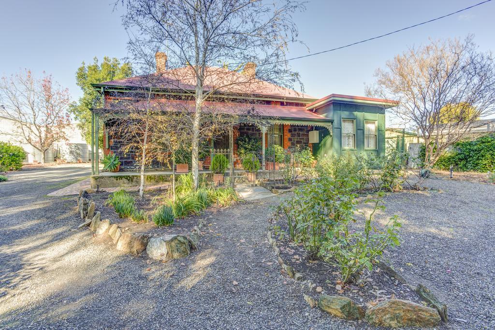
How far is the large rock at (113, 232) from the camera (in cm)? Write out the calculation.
Edges: (116, 224), (109, 237)
Real span ≈ 25.2 cm
Span in the image = √((116 − 109)² + (237 − 224)²) = 15 px
Focal length ≈ 240 px
Depth = focal length × real span ÷ span in the image = 240 × 25.2 ÷ 15 = 403.2 cm
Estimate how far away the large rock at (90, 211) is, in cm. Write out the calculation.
Edges: (93, 201), (88, 219)
Real span ≈ 38.1 cm
Span in the image = √((93 − 88)² + (219 − 201)²) = 19 px
Depth = focal length × real span ÷ span in the image = 240 × 38.1 ÷ 19 = 481.3 cm
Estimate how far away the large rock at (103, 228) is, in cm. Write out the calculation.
Edges: (107, 219), (99, 235)
Real span ≈ 32.5 cm
Span in the image = √((107 − 99)² + (235 − 219)²) = 18 px
Depth = focal length × real span ÷ span in the image = 240 × 32.5 ÷ 18 = 433.3 cm
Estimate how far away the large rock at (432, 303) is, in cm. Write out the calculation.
Edges: (416, 286), (447, 320)
Real span ≈ 41.8 cm
Span in the image = √((447 − 416)² + (320 − 286)²) = 46 px
Depth = focal length × real span ÷ span in the image = 240 × 41.8 ÷ 46 = 218.1 cm
